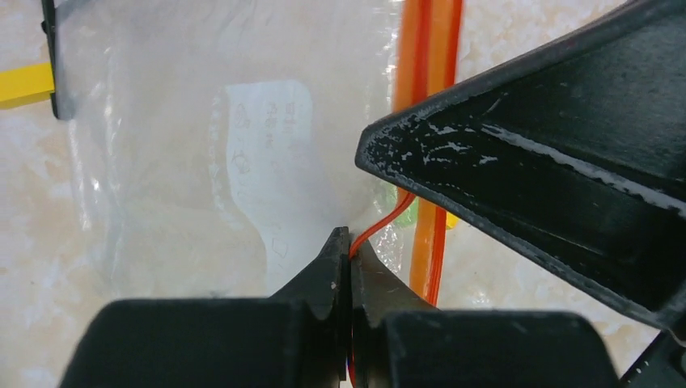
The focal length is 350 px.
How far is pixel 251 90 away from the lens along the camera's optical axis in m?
0.307

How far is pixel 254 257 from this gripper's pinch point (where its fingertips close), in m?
0.157

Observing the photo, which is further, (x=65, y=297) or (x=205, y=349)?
(x=65, y=297)

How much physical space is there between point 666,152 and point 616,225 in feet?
0.059

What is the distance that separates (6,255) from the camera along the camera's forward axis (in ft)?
0.860

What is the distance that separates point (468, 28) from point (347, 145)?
0.571 ft

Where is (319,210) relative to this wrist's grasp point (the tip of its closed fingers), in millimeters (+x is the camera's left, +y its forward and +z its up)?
(24, 146, 5)

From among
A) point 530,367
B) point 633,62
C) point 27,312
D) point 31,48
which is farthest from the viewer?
point 31,48

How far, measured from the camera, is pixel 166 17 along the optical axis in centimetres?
31.0

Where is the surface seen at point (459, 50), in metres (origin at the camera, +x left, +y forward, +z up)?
(-0.108, 0.336, 0.139)

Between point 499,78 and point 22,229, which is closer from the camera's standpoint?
point 499,78

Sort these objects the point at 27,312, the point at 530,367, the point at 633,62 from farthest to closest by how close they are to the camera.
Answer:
the point at 27,312
the point at 633,62
the point at 530,367

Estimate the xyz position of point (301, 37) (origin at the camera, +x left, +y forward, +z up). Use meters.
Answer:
(0.044, 0.321, 0.144)

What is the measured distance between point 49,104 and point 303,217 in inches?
9.01

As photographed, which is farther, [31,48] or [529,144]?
[31,48]

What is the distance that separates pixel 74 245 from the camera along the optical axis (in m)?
0.268

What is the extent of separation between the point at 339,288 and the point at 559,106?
6.6 cm

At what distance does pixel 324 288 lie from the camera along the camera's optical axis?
3.34 inches

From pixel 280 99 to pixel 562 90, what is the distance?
0.263m

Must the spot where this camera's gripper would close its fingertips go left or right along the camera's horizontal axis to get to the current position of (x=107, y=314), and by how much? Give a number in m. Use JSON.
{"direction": "left", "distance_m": 0.024}

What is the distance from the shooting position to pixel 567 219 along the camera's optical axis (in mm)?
84

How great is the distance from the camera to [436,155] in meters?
0.093

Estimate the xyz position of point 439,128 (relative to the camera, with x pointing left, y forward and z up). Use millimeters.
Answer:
(-23, 90, 17)

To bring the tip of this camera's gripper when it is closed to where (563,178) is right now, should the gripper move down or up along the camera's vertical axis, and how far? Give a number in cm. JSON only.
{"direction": "up", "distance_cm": 2.3}

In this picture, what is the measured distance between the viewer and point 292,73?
0.314 m

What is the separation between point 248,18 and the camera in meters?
0.318

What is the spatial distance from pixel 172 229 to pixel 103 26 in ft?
0.628
